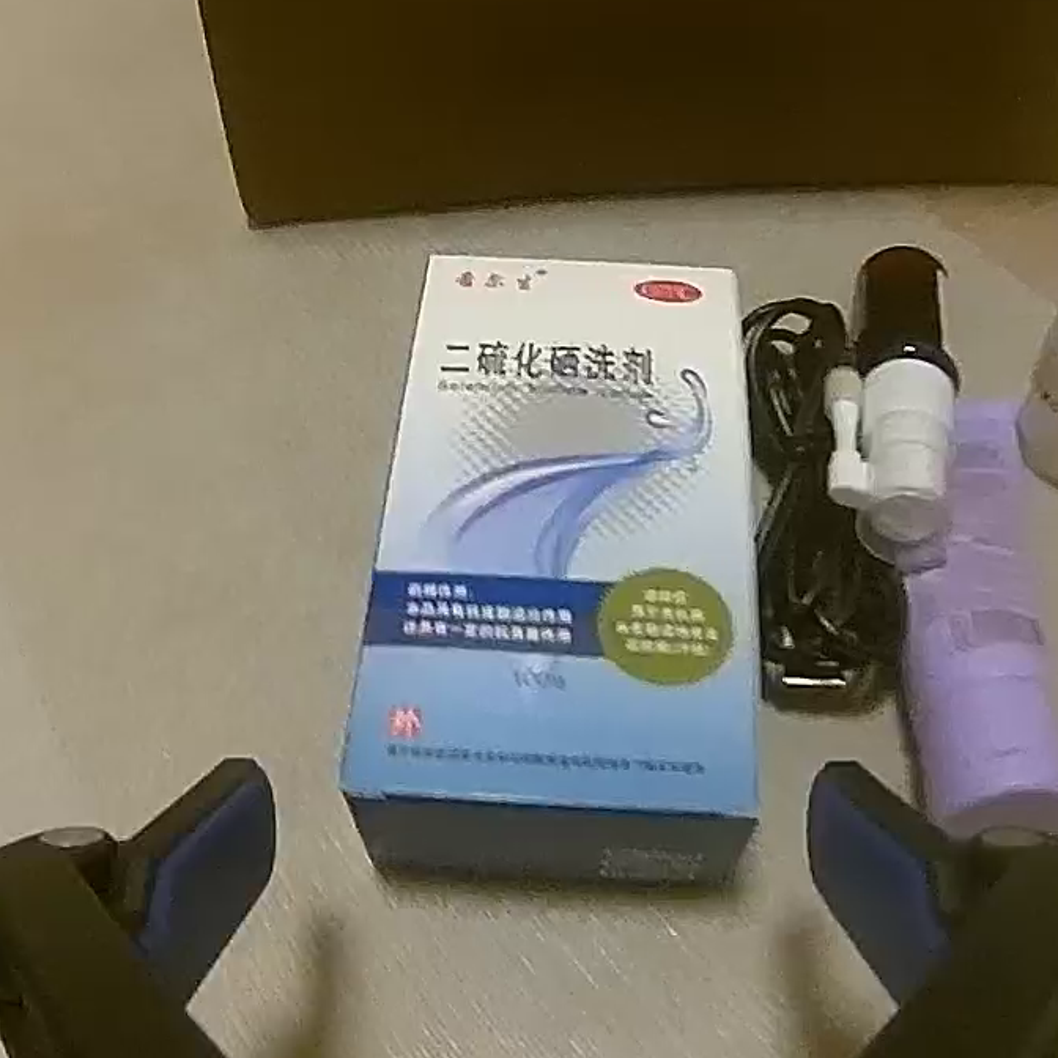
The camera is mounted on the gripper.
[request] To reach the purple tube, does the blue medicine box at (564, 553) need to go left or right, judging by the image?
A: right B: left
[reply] A: right
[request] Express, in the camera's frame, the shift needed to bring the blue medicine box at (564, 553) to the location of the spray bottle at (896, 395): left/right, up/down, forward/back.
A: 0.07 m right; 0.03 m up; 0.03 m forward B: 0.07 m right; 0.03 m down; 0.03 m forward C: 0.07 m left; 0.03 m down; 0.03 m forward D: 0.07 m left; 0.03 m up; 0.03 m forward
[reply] A: 0.07 m right; 0.03 m up; 0.03 m forward
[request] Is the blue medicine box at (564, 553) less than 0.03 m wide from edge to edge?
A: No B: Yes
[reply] A: No
